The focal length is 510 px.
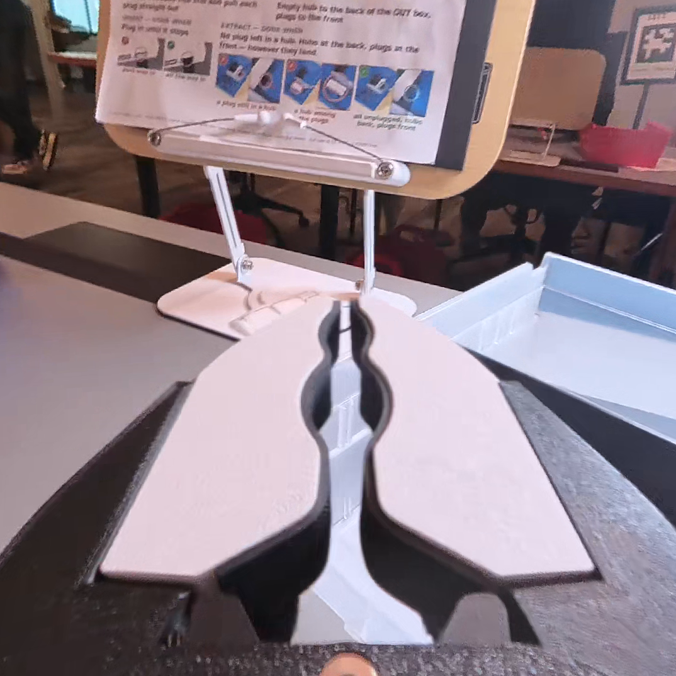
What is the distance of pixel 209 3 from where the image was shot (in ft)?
1.277

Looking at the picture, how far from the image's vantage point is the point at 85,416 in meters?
0.356

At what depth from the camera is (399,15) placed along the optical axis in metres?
0.353

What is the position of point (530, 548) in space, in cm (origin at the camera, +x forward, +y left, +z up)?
(6.6, -2.5, -2.8)

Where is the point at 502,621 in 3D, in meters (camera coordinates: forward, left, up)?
(0.058, -0.019, -0.033)

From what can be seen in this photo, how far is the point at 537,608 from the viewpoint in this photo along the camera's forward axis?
6.0 cm

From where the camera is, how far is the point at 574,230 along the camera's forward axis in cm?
194.3

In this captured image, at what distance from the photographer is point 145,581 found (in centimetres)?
6.4

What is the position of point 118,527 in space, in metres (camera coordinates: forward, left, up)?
(0.070, 0.030, -0.026)

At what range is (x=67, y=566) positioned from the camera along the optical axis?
66 millimetres

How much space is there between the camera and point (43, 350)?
422 mm

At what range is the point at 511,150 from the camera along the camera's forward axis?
5.146ft
